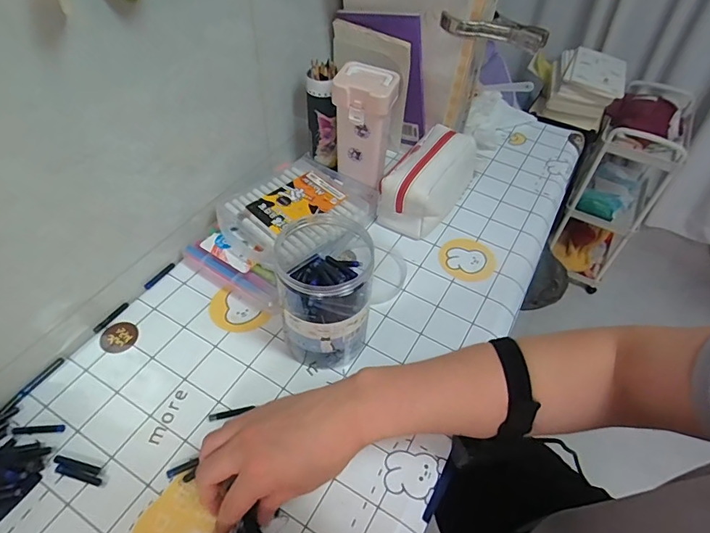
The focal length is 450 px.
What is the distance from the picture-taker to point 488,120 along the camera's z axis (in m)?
0.881

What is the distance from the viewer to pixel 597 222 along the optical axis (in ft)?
4.781

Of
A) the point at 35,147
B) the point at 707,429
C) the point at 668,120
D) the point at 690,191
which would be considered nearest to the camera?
the point at 707,429

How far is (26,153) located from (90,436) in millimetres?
277

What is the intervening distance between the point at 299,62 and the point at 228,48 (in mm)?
137

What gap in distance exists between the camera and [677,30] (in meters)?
1.846

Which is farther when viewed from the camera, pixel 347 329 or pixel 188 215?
pixel 188 215

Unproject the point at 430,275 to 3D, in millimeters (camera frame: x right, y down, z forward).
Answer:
(105, 13, 620)

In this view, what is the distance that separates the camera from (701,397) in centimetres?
32.1

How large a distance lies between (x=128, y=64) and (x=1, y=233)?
192mm

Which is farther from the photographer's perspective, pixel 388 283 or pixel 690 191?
pixel 690 191

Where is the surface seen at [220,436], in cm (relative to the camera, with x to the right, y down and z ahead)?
(-11.8, 14.8, 39.4)

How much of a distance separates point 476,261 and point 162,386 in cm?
43.7

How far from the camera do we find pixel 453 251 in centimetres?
65.5

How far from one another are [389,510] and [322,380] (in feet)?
0.493

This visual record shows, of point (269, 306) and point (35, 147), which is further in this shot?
point (269, 306)

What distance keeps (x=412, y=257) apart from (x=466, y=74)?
11.92 inches

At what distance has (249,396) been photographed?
19.27 inches

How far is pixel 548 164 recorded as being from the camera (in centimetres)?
81.3

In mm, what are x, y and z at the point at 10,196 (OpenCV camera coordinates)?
(-297, -60, 391)

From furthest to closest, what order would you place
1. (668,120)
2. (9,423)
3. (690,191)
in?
(690,191), (668,120), (9,423)

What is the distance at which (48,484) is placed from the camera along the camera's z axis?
1.394ft

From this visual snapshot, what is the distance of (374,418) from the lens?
368mm
